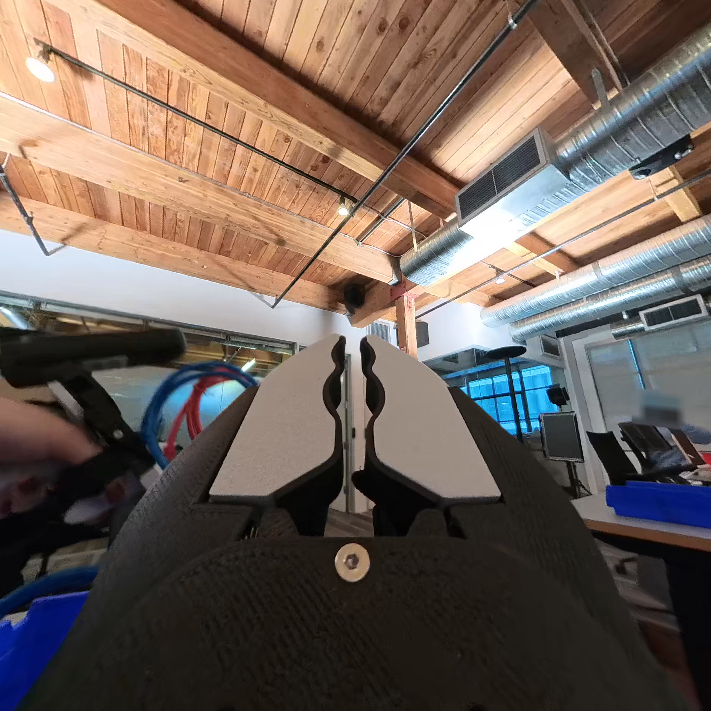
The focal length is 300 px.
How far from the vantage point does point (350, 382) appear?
15.726 ft

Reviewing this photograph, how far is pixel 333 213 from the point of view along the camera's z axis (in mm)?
3353

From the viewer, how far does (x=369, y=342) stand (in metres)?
0.12

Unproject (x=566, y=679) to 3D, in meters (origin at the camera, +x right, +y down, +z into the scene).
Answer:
(0.027, 0.042, 0.039)

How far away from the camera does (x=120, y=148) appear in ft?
8.34

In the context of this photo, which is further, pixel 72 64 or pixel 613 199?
pixel 613 199

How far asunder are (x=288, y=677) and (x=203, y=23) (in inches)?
112.05

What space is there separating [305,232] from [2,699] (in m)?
3.61

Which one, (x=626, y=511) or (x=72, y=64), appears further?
(x=72, y=64)

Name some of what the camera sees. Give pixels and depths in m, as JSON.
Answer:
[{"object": "blue bin", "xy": [34, 634], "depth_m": 0.237}]

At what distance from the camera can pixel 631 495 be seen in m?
1.06

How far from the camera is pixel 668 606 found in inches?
69.72

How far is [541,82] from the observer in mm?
2166

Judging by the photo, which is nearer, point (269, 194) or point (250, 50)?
point (250, 50)

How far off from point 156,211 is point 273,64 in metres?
2.10

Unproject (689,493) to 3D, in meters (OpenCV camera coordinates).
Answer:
(1.067, 0.439, 0.952)

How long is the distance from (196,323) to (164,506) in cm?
423.7

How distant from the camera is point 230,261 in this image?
13.490ft
